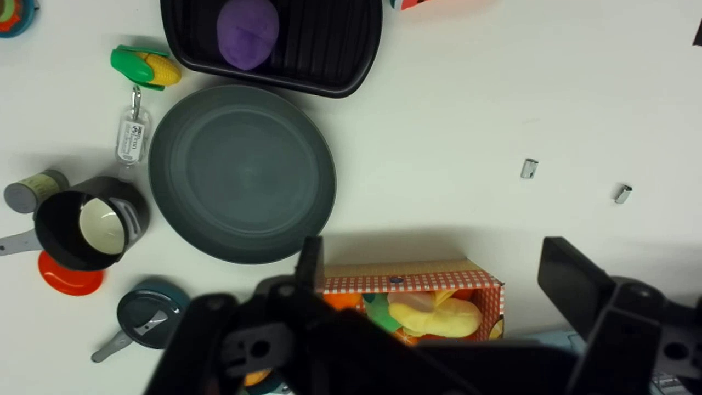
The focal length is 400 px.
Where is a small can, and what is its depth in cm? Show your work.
Position in the image: (30, 191)
Edge pixels: (30, 176), (41, 202)
Size in pixels = √((41 − 30)² + (202 − 176)²) = 28 px
Actual size ≈ 3.9 cm
Distance = focal length × actual size / size in pixels = 400 × 3.9 / 28 = 55.7 cm
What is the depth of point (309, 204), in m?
0.561
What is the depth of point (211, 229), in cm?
57.2
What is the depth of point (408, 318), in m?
0.508
